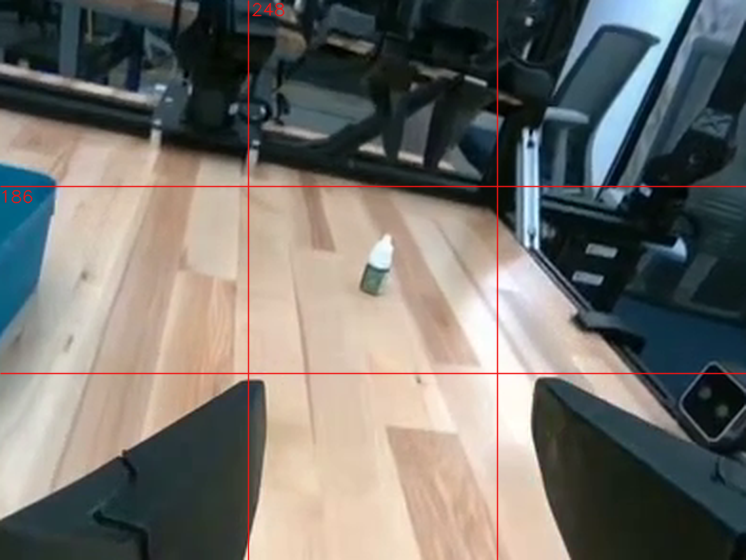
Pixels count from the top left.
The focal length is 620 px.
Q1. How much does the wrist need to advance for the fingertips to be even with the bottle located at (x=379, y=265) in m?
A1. 0.374m.

